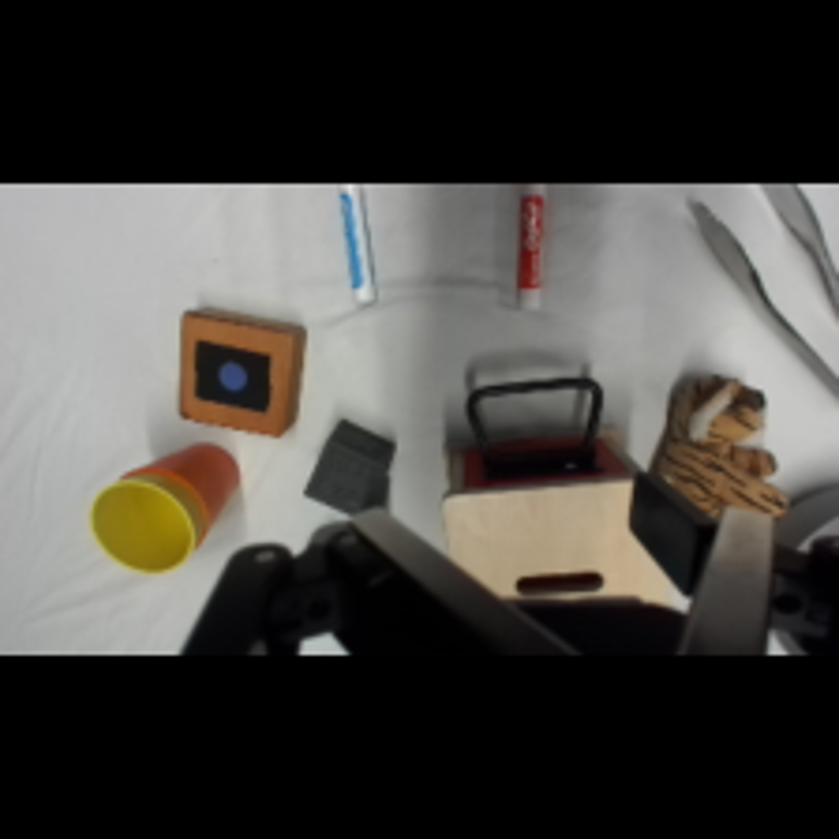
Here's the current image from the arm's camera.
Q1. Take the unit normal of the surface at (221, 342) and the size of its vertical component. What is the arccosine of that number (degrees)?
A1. around 4°

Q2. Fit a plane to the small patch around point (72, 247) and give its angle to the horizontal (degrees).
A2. around 0°

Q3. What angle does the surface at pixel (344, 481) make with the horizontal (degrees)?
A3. around 3°

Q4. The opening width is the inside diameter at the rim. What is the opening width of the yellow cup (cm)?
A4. around 7.9 centimeters

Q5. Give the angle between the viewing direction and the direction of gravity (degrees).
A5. around 17°

